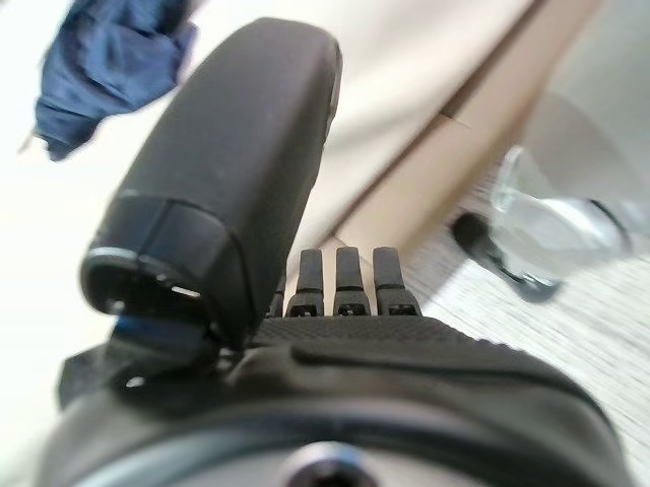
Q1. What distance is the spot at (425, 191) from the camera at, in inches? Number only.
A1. 18.5

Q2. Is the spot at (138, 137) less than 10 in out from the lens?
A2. No.

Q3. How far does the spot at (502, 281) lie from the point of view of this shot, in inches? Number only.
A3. 20.1

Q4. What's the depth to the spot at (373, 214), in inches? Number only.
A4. 18.9

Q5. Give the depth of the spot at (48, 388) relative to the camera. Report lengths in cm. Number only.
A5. 47.5

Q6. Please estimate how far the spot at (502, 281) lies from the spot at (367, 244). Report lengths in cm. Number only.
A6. 23.7

